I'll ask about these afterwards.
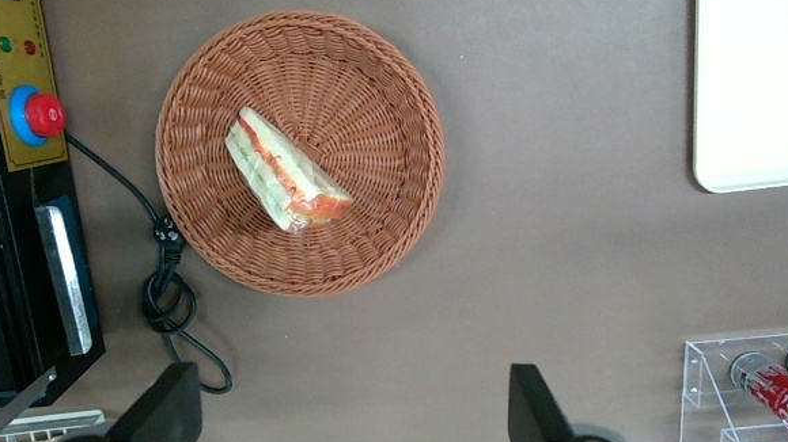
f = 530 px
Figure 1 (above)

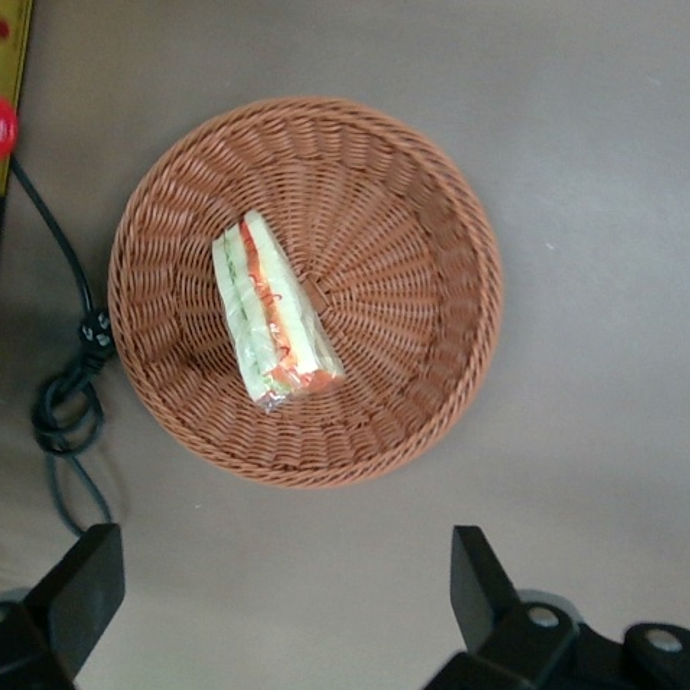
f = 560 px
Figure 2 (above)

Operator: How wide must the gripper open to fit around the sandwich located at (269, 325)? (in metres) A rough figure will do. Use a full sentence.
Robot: A grasp on the sandwich located at (269, 325) requires a jaw opening of about 0.06 meters.
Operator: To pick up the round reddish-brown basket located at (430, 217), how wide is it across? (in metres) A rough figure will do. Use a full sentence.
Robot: Width-wise, the round reddish-brown basket located at (430, 217) comes in at 0.29 meters.
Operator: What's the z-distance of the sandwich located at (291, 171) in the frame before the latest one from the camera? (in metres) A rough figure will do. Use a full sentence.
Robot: The photo places the sandwich located at (291, 171) in the frame before the latest one at a depth of 0.49 meters.
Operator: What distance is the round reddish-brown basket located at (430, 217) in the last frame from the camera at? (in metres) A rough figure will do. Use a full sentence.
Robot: From the lens, the round reddish-brown basket located at (430, 217) in the last frame is about 0.43 meters away.
